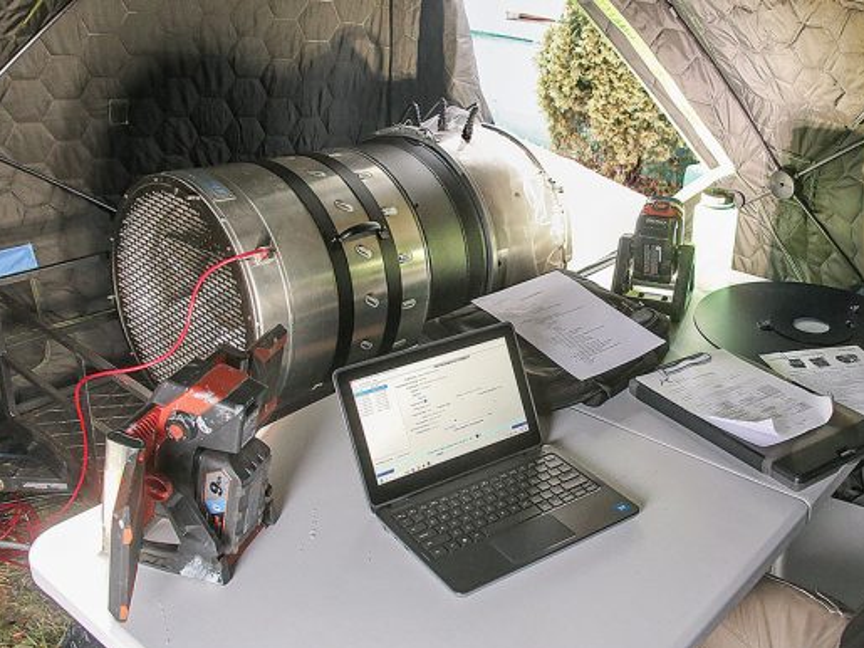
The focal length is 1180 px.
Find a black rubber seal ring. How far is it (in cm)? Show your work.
Position in the image: (331, 254)
Edge pixels: (281, 163), (346, 363)
Apparent size = √((346 - 281)² + (363 - 163)²) = 210 px
Actual size ≈ 30.7 cm
Depth = focal length × actual size / apparent size = 1180 × 30.7 / 210 = 172.5 cm
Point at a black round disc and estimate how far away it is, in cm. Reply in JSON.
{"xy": [807, 323], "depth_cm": 188.5}
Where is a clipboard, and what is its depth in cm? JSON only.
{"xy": [780, 455], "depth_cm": 152.1}
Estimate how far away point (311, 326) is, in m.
1.699
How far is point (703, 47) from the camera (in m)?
2.170
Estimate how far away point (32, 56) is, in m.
1.972
